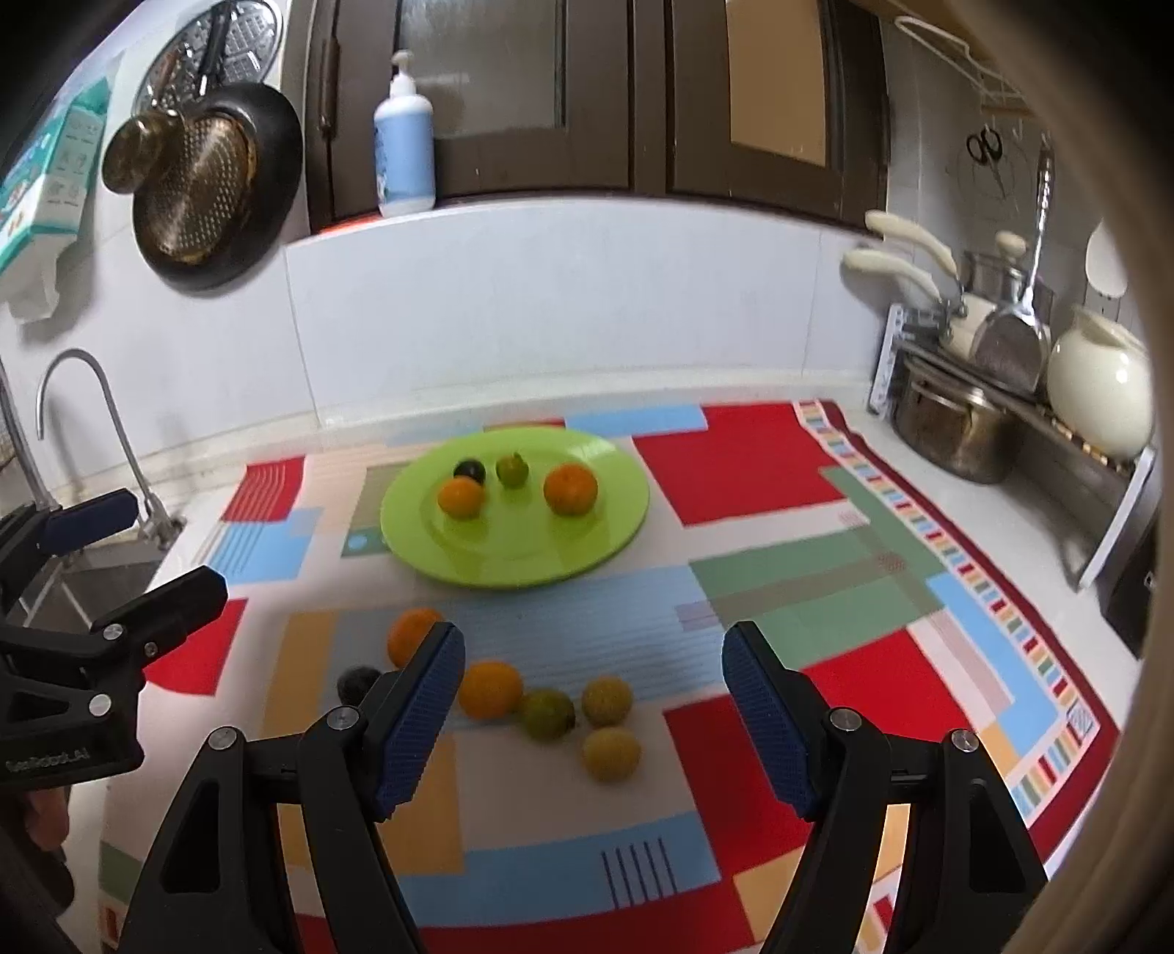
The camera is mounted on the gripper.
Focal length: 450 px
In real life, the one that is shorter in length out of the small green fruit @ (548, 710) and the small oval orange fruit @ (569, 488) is the small green fruit.
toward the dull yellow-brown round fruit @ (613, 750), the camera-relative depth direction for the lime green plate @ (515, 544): closer
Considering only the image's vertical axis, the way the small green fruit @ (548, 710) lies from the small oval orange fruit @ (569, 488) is down.
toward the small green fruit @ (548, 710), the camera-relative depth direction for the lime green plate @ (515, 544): closer
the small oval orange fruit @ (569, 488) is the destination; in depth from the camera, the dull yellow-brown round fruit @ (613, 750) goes farther
